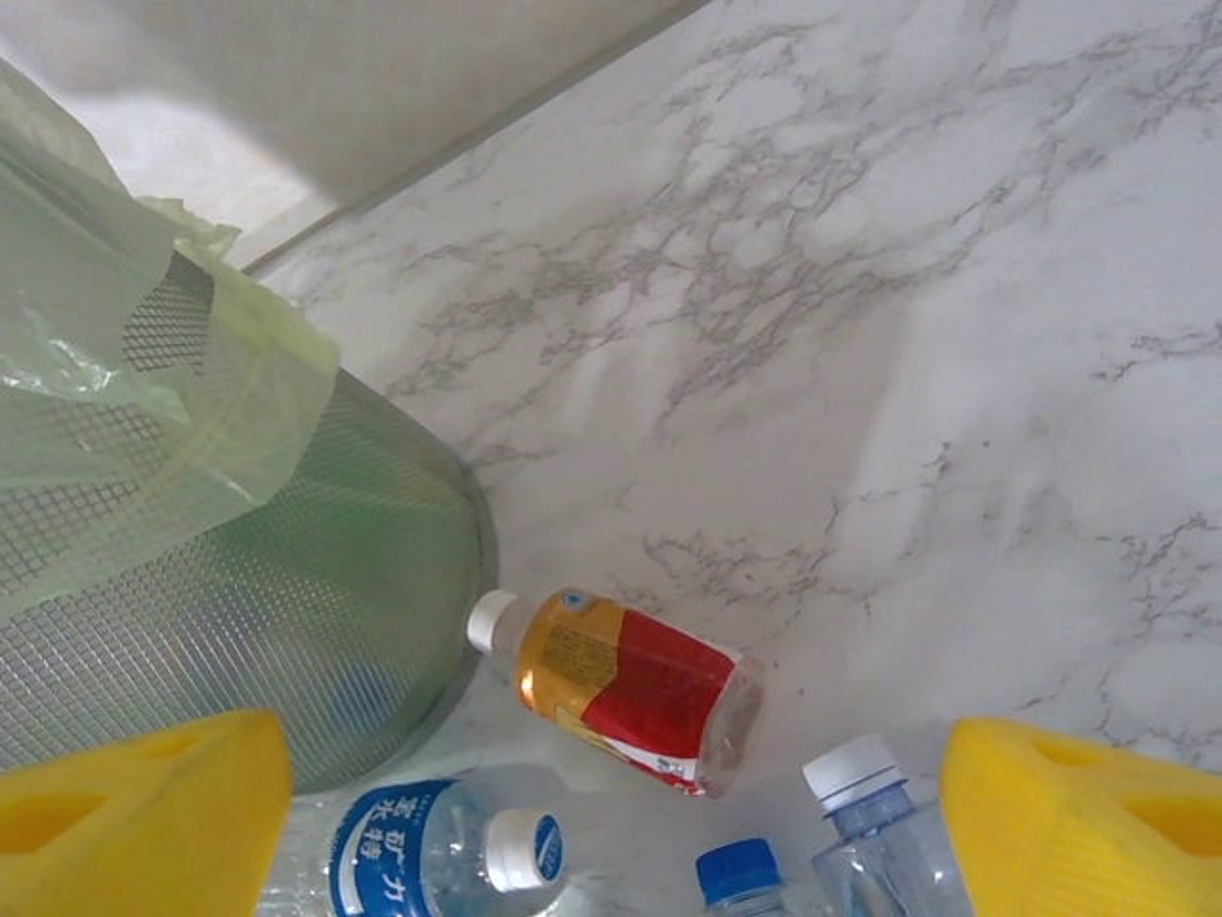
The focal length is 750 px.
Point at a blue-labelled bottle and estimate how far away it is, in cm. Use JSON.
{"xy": [424, 853], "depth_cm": 30.0}
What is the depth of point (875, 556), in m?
0.325
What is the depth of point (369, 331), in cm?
51.4
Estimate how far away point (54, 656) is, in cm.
20.7
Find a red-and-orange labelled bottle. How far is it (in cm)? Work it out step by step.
Pixel: (629, 688)
Opposite edges: (585, 737), (637, 612)
Size in the image = √((637 − 585)² + (737 − 612)²) = 135 px
Actual size ≈ 5.4 cm
Distance from the camera = focal length × actual size ÷ size in the image = 750 × 5.4 ÷ 135 = 30.0 cm
